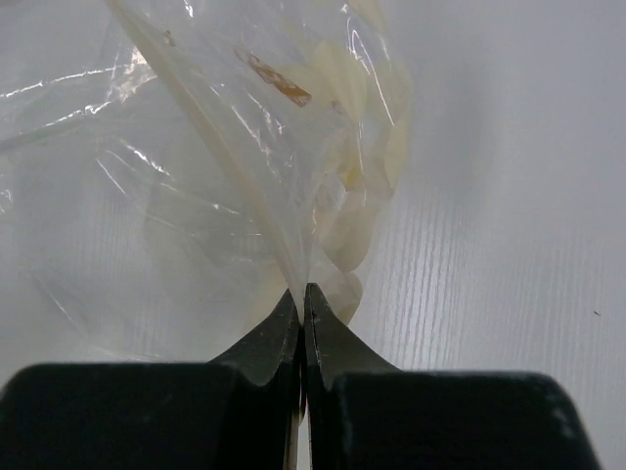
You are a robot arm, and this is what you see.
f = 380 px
20 inches: is point 277,102 farther than that from the camera?
No.
distance camera point 595,139
Round it. Spell it out.
Nine inches.
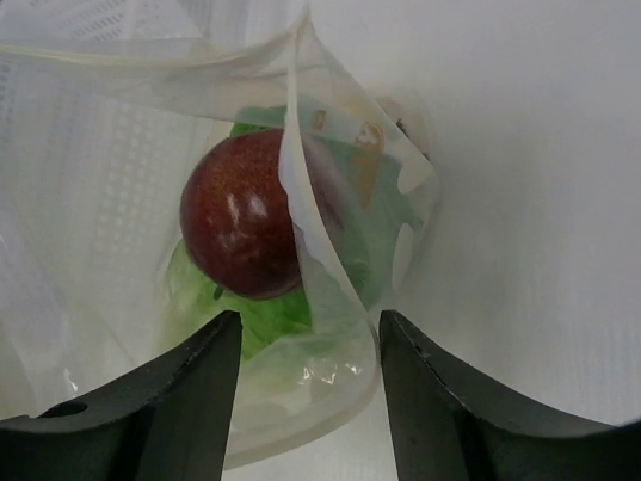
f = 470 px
20 inches: is point 524,191 farther than that from the camera?
No.
distance camera point 424,102
Round it. Spell it out.
Twelve inches.
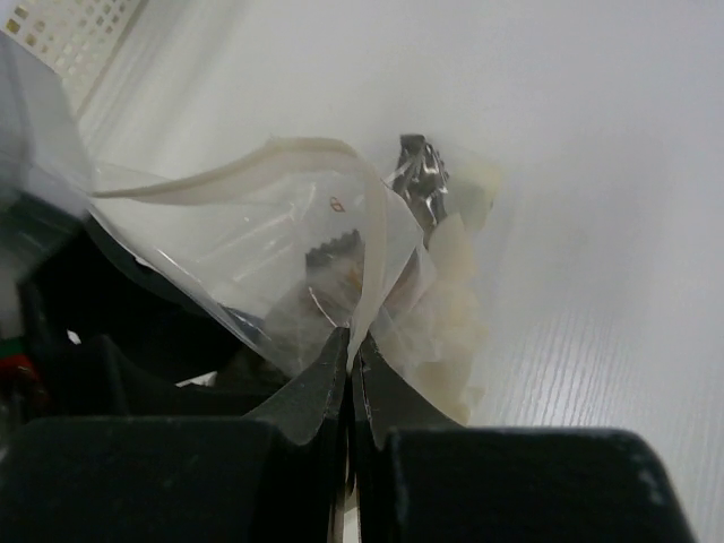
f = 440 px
5 inches: is point 649,437 farther than that from the camera?
Yes.
distance camera point 401,51
Round it. Spell it out.
Twelve inches.
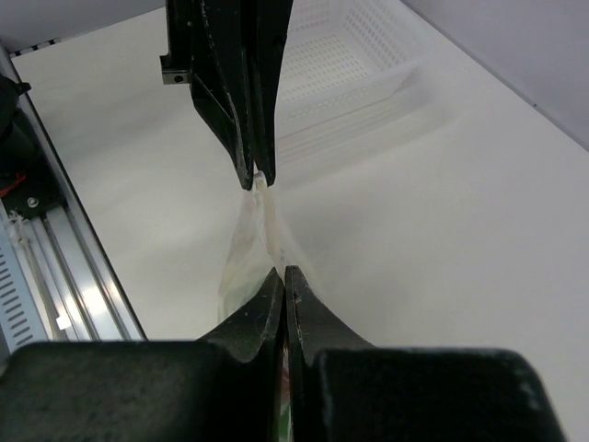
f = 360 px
0.8 inches: is point 99,374 farther than that from the camera?
Yes.
distance camera point 382,428
Round it. Spell it out.
One inch.
